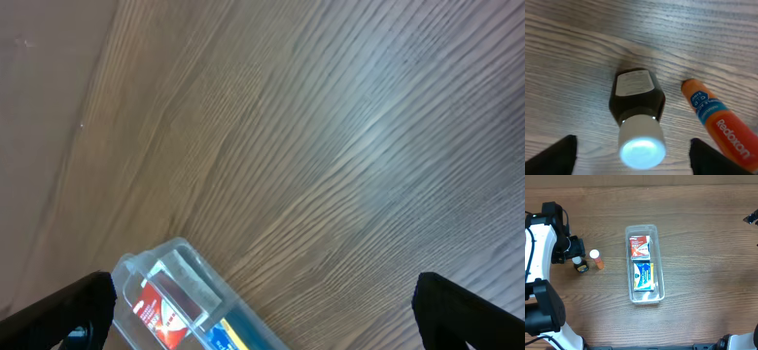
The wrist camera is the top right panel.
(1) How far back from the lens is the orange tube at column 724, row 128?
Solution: Around 12.6 cm.
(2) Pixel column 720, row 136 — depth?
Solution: That's 12.5 cm.
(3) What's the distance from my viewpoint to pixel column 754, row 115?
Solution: That's 23.0 cm.
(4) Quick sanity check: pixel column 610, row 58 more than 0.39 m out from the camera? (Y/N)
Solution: N
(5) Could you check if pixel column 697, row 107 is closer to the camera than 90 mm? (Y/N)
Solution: N
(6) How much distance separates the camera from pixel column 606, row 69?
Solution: Estimated at 18.4 cm.
